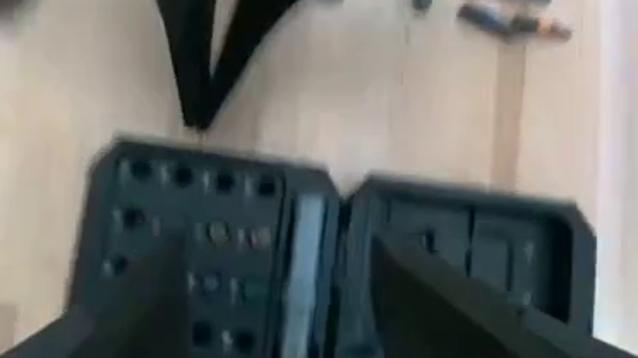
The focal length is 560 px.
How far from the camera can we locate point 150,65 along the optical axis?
0.217 meters

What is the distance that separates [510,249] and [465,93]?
6.6 centimetres

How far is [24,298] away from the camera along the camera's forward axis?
0.192 metres

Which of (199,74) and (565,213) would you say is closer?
(199,74)

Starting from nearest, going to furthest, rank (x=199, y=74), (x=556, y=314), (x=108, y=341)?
(x=108, y=341), (x=199, y=74), (x=556, y=314)

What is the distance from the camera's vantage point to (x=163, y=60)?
21.9 cm

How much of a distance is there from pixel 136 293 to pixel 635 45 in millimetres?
257

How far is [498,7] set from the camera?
0.828 ft

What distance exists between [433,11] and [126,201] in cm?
15.1

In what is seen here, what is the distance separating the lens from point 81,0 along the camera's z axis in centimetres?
21.6

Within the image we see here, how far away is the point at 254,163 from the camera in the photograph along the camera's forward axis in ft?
0.660

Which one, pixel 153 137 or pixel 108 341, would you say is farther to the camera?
pixel 153 137

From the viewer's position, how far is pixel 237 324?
0.619 ft

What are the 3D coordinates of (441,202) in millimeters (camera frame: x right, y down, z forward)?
(44, 9, 217)

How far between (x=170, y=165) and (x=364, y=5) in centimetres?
10.9

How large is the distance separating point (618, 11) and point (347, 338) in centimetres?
18.8

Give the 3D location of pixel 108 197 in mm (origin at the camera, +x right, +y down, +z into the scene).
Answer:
(-74, 7, 187)

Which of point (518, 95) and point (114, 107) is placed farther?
point (518, 95)

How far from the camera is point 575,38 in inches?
10.12

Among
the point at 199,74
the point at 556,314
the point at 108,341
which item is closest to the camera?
the point at 108,341

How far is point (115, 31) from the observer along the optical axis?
8.53 inches

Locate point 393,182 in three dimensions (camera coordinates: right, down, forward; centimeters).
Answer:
(2.7, 0.1, 21.3)

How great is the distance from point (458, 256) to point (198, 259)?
3.81 inches
